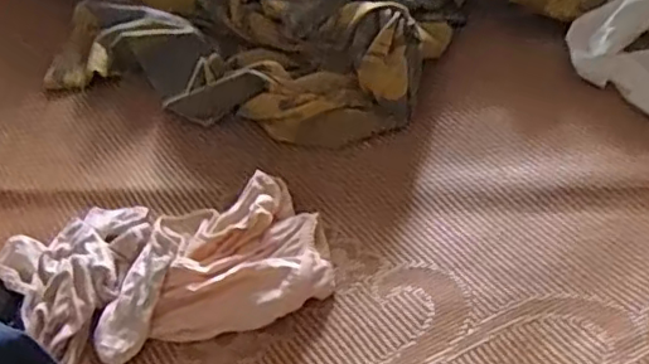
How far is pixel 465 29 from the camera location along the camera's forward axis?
2.840 feet

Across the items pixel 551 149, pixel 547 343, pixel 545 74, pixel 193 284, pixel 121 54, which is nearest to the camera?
pixel 547 343

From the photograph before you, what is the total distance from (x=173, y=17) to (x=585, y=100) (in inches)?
20.91

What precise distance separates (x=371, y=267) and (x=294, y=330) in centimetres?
9.5

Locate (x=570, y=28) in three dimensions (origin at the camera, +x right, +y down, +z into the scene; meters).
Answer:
(0.292, -0.182, 0.815)

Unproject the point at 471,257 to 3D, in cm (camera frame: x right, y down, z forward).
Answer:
(14.2, 7.2, 67.1)

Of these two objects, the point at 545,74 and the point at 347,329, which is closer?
the point at 347,329

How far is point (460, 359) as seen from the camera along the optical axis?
1.943 feet

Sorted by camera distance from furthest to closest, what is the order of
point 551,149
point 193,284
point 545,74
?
point 545,74
point 551,149
point 193,284

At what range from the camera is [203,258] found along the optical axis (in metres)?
0.695

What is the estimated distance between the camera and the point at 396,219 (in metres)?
0.711

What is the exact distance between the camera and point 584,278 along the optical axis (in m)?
0.637

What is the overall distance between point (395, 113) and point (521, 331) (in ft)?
0.922

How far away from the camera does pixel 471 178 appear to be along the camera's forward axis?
73.1 cm

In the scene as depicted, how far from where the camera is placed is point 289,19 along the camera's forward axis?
33.38 inches

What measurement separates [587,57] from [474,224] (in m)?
0.253

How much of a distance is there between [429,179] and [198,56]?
1.043ft

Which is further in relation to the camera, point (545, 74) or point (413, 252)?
point (545, 74)

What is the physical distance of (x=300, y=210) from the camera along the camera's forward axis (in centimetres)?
72.3

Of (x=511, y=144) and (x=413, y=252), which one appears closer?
(x=413, y=252)

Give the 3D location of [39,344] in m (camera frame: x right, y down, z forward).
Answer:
(-0.238, 0.136, 0.614)

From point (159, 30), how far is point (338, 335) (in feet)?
1.576

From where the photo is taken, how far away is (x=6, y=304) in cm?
64.6
